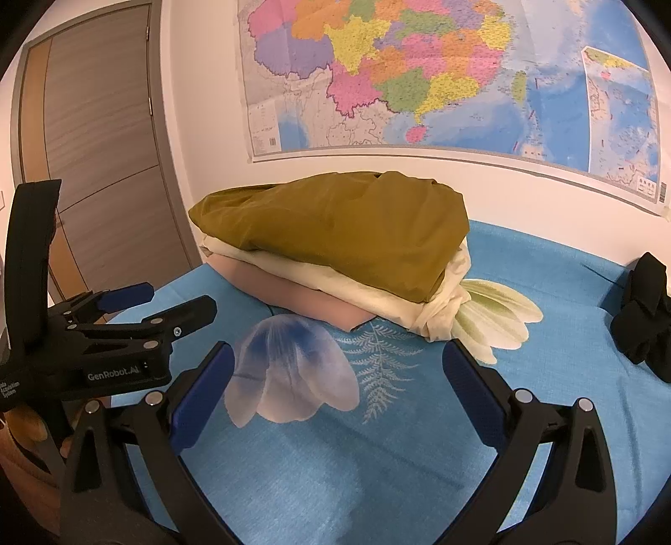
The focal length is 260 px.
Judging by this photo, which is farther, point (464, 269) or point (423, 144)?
point (423, 144)

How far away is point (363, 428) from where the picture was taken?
166 mm

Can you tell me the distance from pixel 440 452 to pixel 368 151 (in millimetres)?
439

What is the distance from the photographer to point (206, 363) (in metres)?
0.086

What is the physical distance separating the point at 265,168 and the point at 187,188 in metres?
0.744

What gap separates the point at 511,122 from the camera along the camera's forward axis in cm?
23.8

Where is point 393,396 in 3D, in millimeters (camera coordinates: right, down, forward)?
(45, 99, 186)

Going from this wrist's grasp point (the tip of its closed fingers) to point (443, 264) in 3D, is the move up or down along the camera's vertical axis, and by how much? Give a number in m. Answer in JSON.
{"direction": "up", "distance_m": 0.043}

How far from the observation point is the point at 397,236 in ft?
0.780

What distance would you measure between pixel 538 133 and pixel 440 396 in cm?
33.0

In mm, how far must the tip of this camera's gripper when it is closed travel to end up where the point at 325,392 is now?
95

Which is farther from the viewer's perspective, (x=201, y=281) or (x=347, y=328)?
(x=201, y=281)

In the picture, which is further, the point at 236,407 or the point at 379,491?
the point at 236,407

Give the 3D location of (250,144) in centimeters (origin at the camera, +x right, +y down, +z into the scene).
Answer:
(-23.9, -35.5, 63.0)

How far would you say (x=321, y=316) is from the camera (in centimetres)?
26.5

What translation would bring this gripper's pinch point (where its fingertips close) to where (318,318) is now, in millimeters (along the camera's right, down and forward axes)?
(-20, 12, 138)

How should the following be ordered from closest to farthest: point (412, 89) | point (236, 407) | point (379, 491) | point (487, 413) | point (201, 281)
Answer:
point (487, 413) → point (379, 491) → point (236, 407) → point (412, 89) → point (201, 281)

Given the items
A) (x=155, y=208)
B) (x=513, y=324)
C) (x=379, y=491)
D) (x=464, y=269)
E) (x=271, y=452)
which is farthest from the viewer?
(x=155, y=208)

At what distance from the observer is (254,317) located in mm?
293

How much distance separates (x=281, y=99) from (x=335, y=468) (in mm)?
638

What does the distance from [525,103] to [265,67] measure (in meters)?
0.550

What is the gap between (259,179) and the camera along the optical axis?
680 mm

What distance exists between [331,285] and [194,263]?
4.033ft

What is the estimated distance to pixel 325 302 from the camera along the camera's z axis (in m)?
0.262

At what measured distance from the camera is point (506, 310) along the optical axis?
243 millimetres

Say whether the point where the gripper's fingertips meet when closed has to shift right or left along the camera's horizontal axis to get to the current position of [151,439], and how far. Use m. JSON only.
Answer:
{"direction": "left", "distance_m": 0.052}

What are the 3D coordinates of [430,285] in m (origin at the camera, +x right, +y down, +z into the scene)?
(0.085, 0.012, 0.223)
